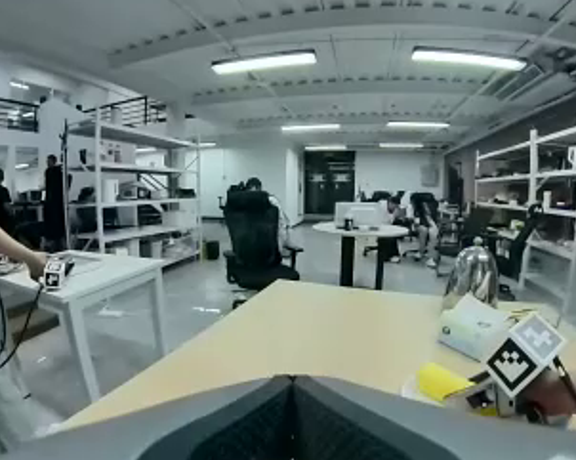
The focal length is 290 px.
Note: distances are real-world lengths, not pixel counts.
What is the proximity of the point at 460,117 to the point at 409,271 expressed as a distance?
307.1 cm

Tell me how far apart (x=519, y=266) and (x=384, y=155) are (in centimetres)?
311.0

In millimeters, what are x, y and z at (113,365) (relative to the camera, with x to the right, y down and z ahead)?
(-1145, 885, 1598)

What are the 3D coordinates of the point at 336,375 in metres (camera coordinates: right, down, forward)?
(0.095, 0.282, 0.517)

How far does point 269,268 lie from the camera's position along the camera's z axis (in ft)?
8.074

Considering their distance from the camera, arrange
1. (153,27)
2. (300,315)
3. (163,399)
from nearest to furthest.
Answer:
(163,399) → (300,315) → (153,27)

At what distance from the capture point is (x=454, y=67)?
323.3 centimetres

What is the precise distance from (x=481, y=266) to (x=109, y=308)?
2967mm

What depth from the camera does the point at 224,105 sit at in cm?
469.2

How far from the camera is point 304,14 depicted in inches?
93.27

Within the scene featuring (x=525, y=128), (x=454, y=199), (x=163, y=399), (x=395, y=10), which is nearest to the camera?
(x=163, y=399)

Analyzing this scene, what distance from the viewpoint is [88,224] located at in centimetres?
314.2

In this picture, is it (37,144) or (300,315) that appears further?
(37,144)

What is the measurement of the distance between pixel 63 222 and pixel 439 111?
599.8 cm

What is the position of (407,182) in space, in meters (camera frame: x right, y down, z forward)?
(2.201, -0.891, 5.061)

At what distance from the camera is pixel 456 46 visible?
269.6cm

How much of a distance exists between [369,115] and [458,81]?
1.672 metres

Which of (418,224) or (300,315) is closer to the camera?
(300,315)

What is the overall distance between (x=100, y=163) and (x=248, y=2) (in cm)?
208.8

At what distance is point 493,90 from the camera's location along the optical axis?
3494 mm

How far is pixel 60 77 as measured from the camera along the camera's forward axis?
5885mm

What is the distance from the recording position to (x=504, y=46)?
96.81 inches
